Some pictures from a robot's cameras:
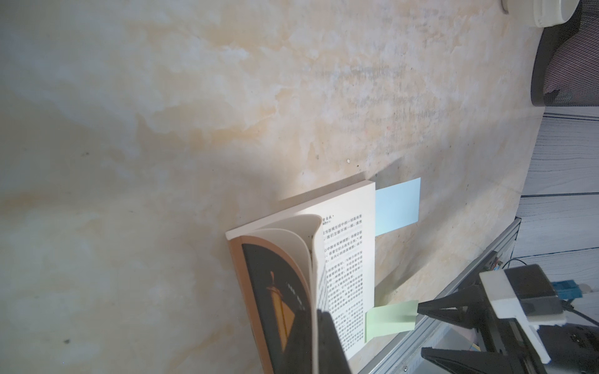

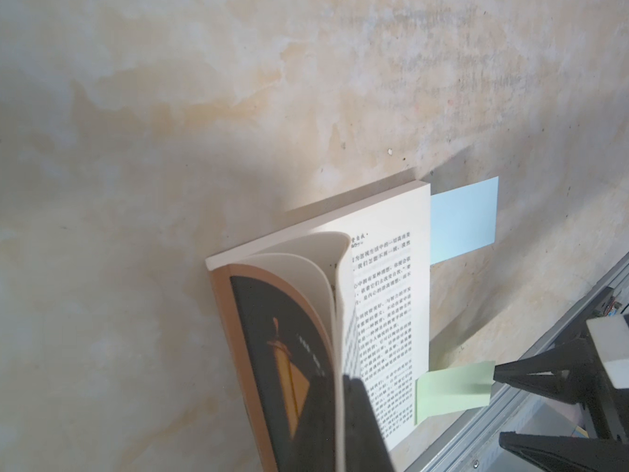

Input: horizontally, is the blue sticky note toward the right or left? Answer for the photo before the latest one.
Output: Right
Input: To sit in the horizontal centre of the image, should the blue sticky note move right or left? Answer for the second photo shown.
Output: Left
